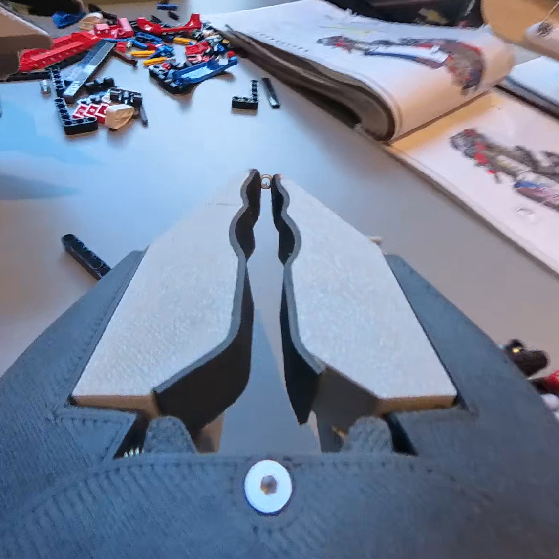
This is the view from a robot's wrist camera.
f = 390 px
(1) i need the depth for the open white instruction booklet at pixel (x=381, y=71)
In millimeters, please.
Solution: 300 millimeters from the camera.
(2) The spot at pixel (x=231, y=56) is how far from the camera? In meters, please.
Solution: It's 0.364 meters away.
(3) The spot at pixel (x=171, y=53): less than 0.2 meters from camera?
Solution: no
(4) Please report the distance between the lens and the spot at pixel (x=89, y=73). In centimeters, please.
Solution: About 30.3 centimeters from the camera.
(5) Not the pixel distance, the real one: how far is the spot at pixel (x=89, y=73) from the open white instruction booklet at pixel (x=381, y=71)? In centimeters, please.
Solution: Roughly 24.5 centimeters.
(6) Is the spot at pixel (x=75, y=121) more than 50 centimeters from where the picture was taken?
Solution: no
